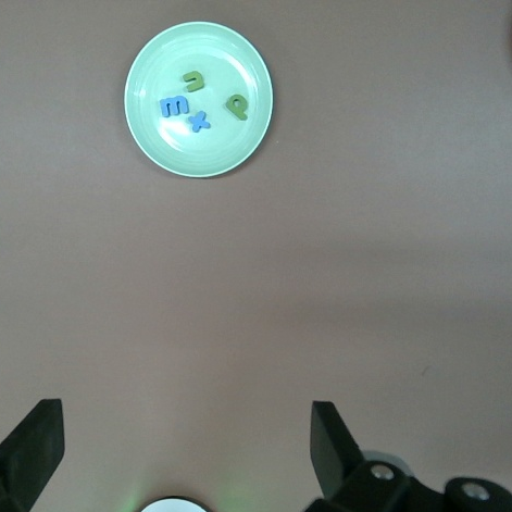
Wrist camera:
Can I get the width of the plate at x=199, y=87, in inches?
7.8
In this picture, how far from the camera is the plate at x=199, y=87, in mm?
580
